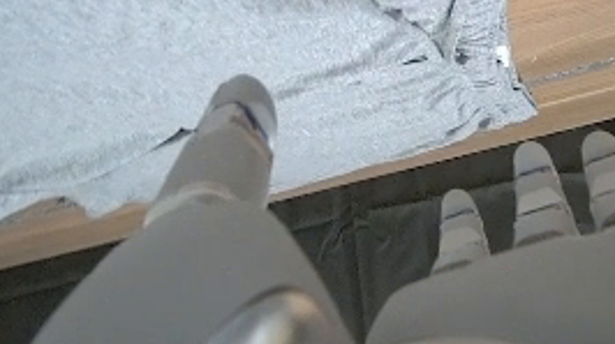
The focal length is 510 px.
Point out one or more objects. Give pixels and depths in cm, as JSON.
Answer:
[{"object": "shorts", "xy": [181, 77], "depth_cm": 35.4}]

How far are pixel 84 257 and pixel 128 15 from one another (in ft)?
2.54

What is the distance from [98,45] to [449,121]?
0.33m

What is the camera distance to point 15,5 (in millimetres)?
258

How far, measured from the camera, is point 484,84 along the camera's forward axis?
41.8cm

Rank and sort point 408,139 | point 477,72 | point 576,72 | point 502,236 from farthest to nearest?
point 502,236 → point 408,139 → point 576,72 → point 477,72

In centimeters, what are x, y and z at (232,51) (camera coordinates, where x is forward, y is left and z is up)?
(32.2, 4.4, 6.9)

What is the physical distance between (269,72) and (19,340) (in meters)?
0.84

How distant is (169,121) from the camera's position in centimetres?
42.0

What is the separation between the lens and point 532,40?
378 millimetres

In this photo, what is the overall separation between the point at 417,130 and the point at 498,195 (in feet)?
0.83

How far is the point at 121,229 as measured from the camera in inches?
33.16

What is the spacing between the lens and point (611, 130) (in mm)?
667

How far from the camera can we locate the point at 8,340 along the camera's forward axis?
100.6 centimetres

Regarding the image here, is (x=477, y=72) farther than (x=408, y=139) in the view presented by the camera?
No

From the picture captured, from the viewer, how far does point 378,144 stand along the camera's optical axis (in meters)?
0.56

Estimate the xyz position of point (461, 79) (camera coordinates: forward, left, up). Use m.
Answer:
(0.408, -0.129, 0.071)

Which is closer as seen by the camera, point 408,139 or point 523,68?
point 523,68
